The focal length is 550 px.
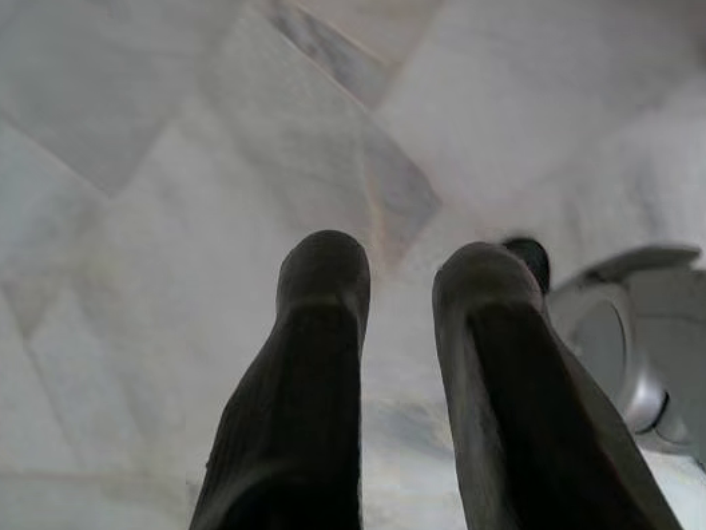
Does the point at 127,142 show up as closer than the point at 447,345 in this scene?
No

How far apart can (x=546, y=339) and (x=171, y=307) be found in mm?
662

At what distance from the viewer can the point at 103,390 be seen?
2.310ft

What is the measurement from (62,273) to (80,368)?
0.406 feet

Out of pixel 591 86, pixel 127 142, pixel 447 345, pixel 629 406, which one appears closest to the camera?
pixel 447 345

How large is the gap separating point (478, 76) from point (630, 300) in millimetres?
414

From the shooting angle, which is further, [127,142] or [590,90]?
[127,142]

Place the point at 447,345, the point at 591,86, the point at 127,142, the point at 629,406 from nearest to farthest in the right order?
the point at 447,345, the point at 629,406, the point at 591,86, the point at 127,142

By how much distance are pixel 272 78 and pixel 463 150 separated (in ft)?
0.788

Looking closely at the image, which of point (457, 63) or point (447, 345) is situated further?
point (457, 63)

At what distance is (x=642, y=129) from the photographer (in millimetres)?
595

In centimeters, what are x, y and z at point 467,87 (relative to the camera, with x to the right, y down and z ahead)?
(13.0, -20.2, 61.2)

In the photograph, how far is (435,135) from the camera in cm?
62.1

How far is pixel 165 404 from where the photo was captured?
0.696 metres

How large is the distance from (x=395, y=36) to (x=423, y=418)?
0.447 metres

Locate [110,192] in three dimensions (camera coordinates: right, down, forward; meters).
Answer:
(-0.301, -0.091, 0.677)

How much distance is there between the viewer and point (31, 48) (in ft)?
2.368

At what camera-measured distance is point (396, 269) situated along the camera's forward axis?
2.107 ft

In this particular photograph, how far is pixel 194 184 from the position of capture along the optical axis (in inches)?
26.08

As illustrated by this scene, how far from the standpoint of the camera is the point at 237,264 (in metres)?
0.666

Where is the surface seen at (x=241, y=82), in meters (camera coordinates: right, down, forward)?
(-0.133, -0.218, 0.644)

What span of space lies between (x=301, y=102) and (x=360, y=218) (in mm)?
154

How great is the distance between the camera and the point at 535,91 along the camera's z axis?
603 mm
